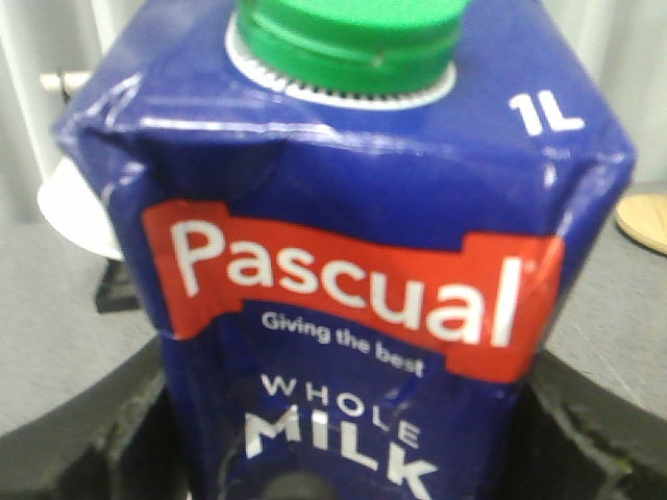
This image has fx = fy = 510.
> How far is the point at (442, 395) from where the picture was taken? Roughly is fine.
3 in
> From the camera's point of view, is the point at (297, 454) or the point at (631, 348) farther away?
the point at (631, 348)
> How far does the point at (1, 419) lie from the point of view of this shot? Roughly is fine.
13 in
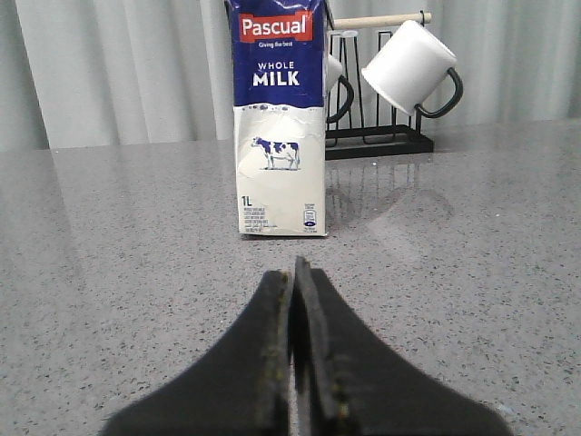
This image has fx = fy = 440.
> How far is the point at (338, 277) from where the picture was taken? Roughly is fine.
13 in
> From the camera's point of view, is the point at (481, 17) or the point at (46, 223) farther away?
the point at (481, 17)
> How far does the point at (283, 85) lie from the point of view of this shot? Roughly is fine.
13 in
